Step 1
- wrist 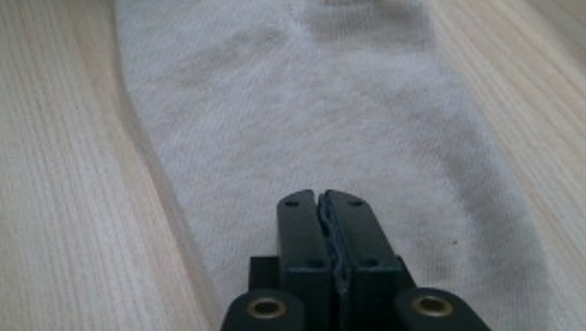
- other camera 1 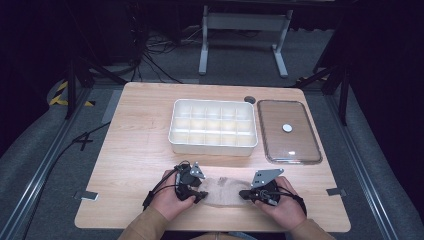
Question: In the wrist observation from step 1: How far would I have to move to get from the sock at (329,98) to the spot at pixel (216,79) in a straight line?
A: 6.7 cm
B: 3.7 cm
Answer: B

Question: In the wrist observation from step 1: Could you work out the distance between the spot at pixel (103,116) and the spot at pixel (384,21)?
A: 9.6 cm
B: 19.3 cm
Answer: A

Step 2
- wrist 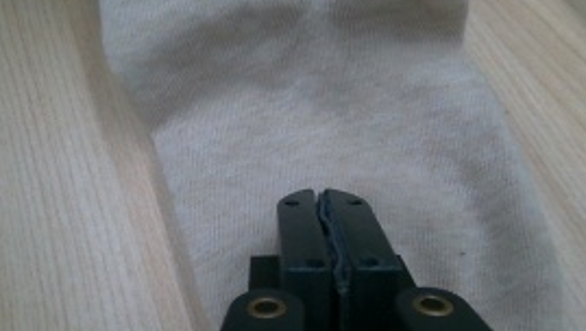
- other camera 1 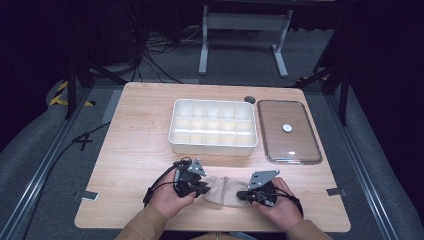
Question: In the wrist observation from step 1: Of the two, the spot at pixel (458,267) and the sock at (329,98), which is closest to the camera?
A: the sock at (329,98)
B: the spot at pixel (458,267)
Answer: B

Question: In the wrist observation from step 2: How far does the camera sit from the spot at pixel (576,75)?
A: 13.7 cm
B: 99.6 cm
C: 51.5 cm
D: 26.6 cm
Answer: A

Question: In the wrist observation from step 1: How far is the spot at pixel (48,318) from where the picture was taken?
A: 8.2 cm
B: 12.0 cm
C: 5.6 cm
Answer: B

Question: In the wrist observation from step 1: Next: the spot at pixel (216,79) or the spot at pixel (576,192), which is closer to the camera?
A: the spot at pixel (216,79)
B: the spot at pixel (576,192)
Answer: B

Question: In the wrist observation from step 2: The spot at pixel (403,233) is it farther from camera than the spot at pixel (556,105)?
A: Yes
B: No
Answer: B

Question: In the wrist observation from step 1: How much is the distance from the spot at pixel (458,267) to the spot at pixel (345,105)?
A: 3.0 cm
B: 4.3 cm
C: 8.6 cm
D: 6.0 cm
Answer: D

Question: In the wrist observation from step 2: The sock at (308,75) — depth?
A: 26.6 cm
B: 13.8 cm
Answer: B

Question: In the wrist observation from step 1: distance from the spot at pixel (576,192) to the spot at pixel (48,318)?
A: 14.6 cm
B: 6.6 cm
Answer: A

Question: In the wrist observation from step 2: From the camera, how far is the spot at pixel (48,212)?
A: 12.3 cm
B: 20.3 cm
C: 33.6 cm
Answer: A

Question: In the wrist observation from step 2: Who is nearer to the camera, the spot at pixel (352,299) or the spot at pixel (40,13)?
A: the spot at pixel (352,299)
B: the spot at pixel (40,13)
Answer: A

